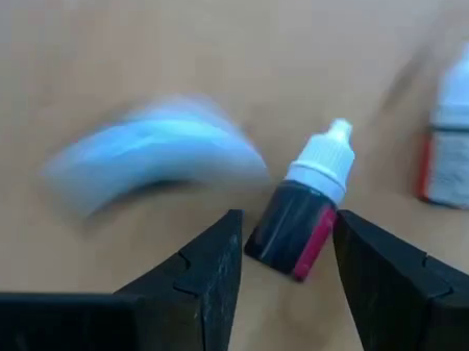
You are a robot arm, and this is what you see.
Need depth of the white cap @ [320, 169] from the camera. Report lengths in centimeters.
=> Around 9.5 centimeters
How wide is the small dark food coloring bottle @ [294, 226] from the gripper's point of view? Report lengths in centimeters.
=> Around 1.7 centimeters
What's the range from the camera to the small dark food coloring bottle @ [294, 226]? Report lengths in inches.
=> Around 3.7 inches
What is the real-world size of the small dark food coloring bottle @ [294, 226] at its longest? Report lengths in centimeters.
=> Around 4.9 centimeters
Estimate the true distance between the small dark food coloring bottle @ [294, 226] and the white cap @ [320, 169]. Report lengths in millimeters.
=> Around 18 millimeters
